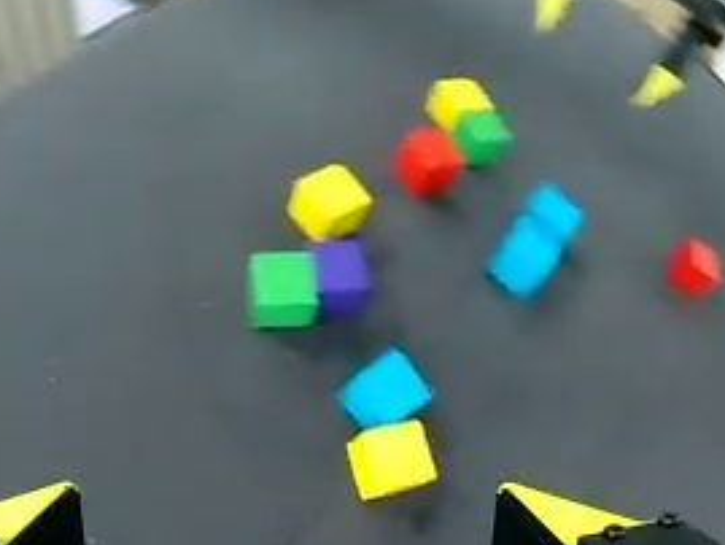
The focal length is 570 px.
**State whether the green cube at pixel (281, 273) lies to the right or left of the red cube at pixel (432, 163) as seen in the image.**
Left.

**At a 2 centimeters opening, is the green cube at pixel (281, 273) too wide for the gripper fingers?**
Yes.

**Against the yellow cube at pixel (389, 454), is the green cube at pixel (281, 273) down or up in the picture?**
Up.

